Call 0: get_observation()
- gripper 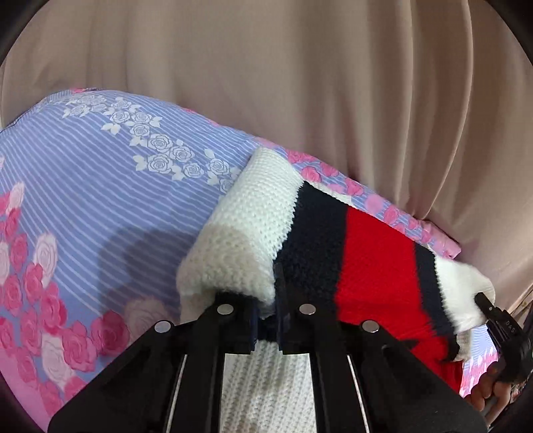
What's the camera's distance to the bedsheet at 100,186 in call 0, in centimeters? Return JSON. {"value_cm": 15.0}
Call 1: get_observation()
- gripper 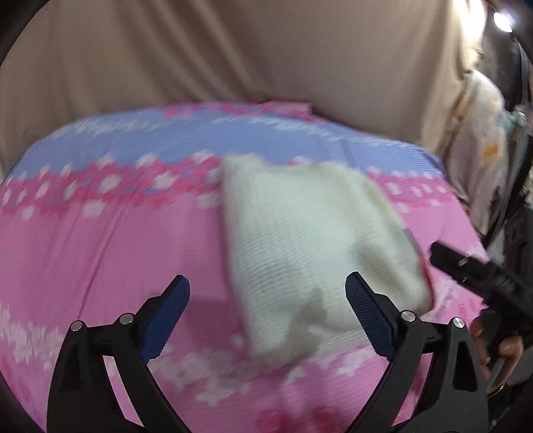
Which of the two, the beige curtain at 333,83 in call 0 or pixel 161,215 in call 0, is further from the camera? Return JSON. {"value": "beige curtain at 333,83 in call 0"}
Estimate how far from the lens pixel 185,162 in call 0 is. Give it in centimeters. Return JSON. {"value_cm": 21.1}
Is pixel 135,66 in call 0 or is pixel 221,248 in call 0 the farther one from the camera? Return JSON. {"value": "pixel 135,66 in call 0"}
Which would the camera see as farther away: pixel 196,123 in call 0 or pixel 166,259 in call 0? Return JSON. {"value": "pixel 196,123 in call 0"}
